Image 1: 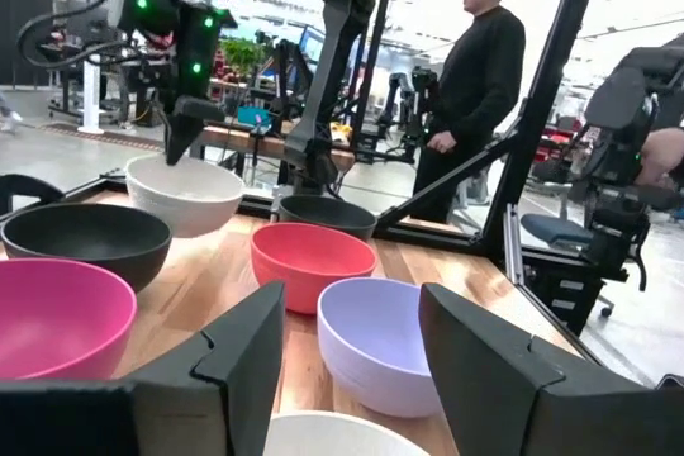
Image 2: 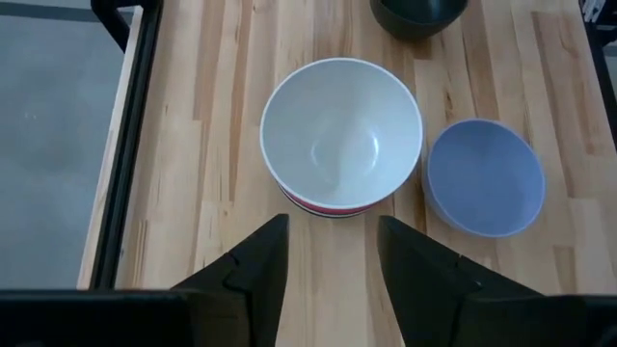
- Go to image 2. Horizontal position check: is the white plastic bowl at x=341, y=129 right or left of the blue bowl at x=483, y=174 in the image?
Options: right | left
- left
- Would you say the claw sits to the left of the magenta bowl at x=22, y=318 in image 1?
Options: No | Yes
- No
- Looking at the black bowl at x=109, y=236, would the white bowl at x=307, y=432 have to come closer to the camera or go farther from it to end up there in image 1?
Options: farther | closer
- farther
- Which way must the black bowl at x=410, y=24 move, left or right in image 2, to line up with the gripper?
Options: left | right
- left
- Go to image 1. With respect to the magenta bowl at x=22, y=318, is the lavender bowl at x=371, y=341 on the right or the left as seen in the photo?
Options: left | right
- right
